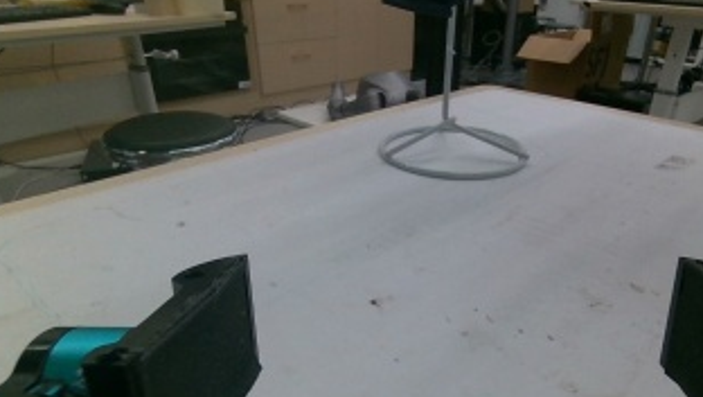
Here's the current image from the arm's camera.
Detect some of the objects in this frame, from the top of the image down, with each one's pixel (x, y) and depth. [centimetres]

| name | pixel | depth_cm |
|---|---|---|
| cardboard box | [611, 32] | 225.2 |
| wooden drawer cabinet | [303, 64] | 293.5 |
| cardboard box | [557, 66] | 216.7 |
| black round stool | [152, 138] | 112.9 |
| gray metal stand | [399, 140] | 48.1 |

